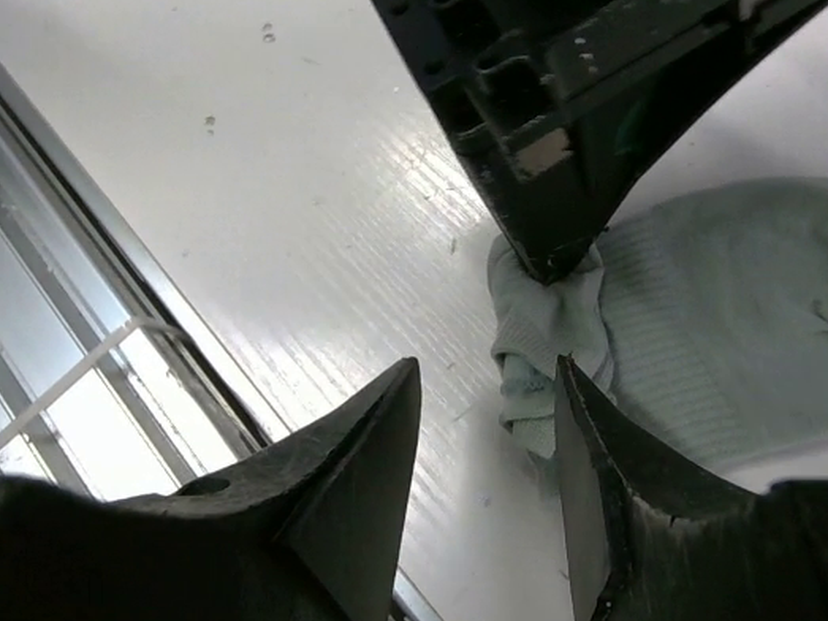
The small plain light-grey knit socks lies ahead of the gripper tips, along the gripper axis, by 3.2 centimeters.
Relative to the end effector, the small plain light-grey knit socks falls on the right.
